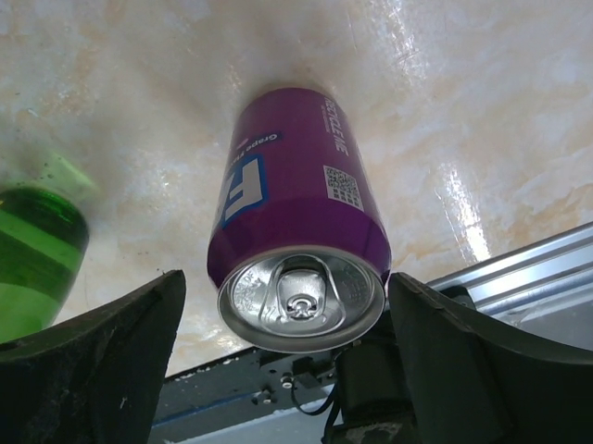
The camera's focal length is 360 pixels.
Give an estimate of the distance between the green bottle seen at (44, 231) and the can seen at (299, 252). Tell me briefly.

About 172 mm, straight-line.

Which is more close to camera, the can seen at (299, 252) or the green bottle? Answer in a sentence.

It's the can.

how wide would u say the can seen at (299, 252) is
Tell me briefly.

59 mm

